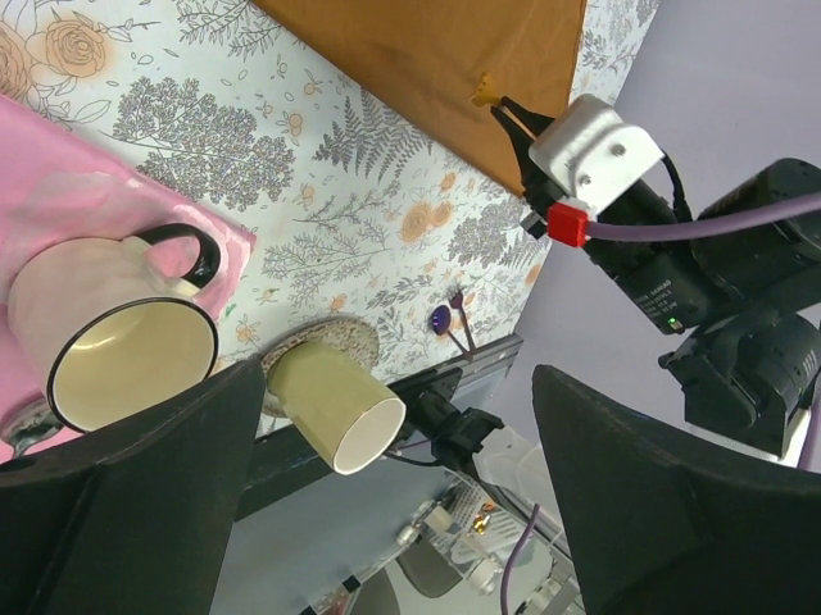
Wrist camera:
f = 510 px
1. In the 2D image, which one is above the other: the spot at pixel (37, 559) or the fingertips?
The fingertips appear above the spot at pixel (37, 559) in the 2D image.
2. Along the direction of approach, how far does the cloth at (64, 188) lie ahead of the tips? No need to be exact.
The cloth at (64, 188) is 5 inches ahead.
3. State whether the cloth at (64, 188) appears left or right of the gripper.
Should be left.
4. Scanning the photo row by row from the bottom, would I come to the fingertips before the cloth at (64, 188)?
Yes.
